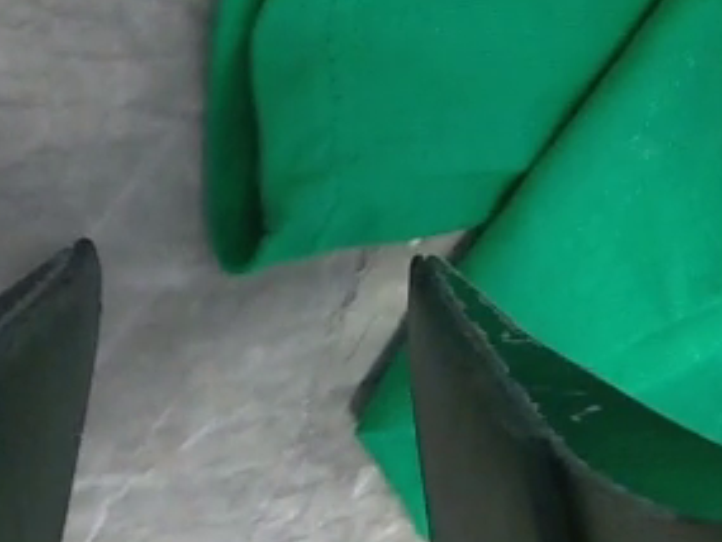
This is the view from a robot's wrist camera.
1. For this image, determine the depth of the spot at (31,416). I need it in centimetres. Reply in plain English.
Looking through the camera, the spot at (31,416) is about 11.1 cm away.
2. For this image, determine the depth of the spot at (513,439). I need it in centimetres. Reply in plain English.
Looking through the camera, the spot at (513,439) is about 8.4 cm away.
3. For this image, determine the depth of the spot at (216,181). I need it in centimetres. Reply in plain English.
Looking through the camera, the spot at (216,181) is about 15.3 cm away.
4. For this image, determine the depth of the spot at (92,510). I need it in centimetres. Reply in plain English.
Looking through the camera, the spot at (92,510) is about 17.6 cm away.
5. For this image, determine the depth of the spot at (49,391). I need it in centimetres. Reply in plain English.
Looking through the camera, the spot at (49,391) is about 11.8 cm away.
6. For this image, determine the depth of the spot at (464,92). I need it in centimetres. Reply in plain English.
Looking through the camera, the spot at (464,92) is about 16.7 cm away.
